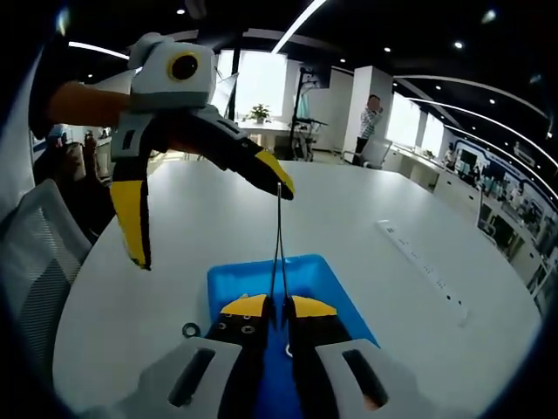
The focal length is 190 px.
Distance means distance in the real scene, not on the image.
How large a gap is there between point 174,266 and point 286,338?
16.9cm

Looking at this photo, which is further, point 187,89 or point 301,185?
point 301,185

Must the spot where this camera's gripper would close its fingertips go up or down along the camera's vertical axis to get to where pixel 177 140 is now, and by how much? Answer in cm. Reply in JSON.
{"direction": "up", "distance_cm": 13.0}

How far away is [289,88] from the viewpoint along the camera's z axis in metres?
3.532

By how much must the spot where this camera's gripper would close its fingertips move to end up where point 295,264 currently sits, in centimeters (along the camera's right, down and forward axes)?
(1.2, -0.7, 6.4)

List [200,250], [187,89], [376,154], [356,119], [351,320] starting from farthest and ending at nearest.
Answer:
[356,119] → [376,154] → [200,250] → [351,320] → [187,89]

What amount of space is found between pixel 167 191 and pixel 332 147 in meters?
4.501

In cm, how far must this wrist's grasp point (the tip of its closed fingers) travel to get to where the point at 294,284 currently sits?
8.0

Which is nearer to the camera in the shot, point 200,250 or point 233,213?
point 200,250

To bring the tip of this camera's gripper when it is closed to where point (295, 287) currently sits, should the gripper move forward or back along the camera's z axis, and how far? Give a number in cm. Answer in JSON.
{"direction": "forward", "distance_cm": 7.9}

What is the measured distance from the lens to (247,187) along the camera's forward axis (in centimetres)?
45.5

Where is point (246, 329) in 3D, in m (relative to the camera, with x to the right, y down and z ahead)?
(-0.015, 0.050, 0.068)

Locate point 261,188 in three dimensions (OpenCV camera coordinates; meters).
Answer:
(-0.015, -0.022, 0.156)

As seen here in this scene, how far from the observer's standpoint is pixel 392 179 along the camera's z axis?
29.26 inches

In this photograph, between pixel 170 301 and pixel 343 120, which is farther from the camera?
pixel 343 120

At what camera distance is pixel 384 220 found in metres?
0.387

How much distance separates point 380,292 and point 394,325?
55 mm

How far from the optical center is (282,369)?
123mm

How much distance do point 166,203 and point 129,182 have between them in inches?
12.07

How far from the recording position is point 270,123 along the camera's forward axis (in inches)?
107.56

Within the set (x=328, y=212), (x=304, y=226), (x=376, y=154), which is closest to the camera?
(x=304, y=226)

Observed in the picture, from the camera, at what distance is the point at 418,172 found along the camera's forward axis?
2400mm

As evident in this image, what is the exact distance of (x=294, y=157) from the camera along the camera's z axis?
2312mm

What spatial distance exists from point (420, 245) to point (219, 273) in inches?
15.61

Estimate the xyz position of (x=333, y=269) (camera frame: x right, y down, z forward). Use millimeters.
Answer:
(77, 80, 249)

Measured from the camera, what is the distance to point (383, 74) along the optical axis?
281.4cm

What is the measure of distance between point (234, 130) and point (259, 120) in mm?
2975
